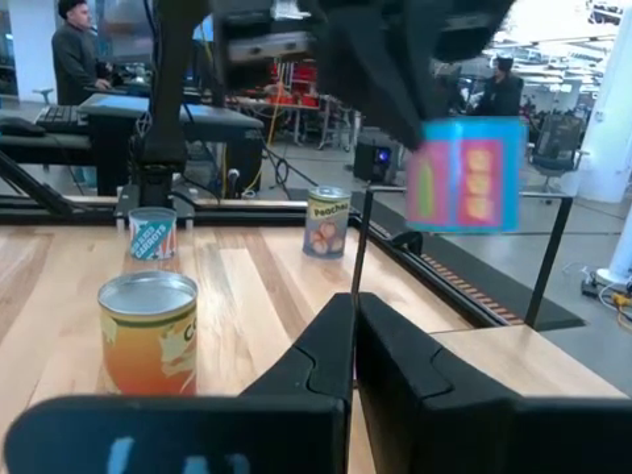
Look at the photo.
pixel (223, 365) depth from viewpoint	383mm
sensor-to-pale-blue can at (466, 173) distance	214mm
depth difference (pixel (572, 158) farther than pixel (231, 125))	3177mm
